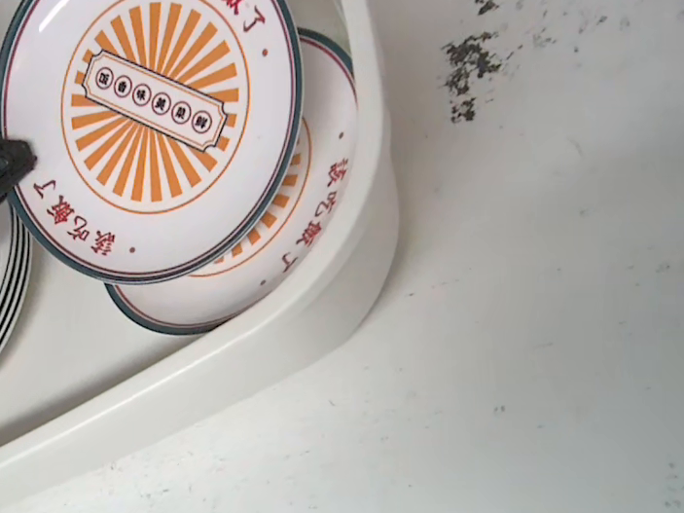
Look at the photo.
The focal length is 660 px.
[request] depth of the surface at (138, 474)
[reply] 33.8cm
[request] depth of the surface at (198, 18)
[reply] 35.2cm
[request] depth of the surface at (216, 485)
[reply] 31.7cm
